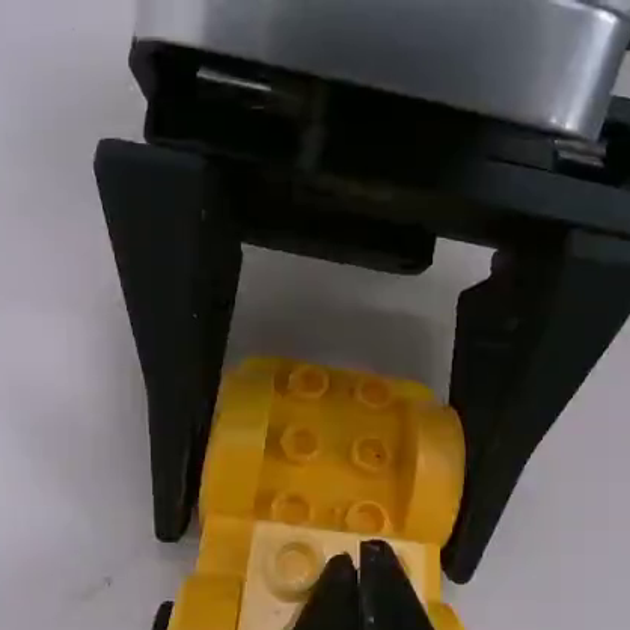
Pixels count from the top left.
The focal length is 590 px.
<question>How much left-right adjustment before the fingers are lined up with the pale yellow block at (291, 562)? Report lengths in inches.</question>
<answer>0.5 to the left</answer>
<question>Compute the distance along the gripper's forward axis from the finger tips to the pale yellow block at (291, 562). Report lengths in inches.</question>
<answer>0.3</answer>
